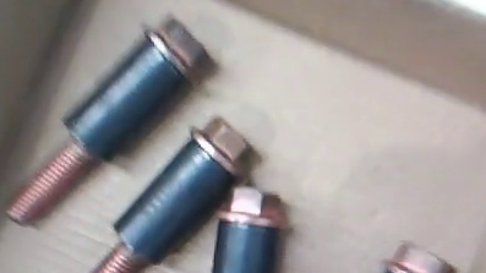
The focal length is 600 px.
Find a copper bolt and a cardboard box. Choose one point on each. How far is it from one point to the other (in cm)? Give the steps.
Copper bolt: at (72, 163), depth ≈ 16.1 cm
Cardboard box: at (404, 116), depth ≈ 16.3 cm
Offset across the image ≈ 9.0 cm
Depth offset = 16.3 − 16.1 = 0.2 cm
Total distance = √(offset across the image² + depth offset²) = √(9.0² + 0.2²) = 9.0 cm
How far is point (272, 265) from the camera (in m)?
0.155
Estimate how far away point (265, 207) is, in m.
0.154
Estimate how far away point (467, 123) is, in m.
0.162
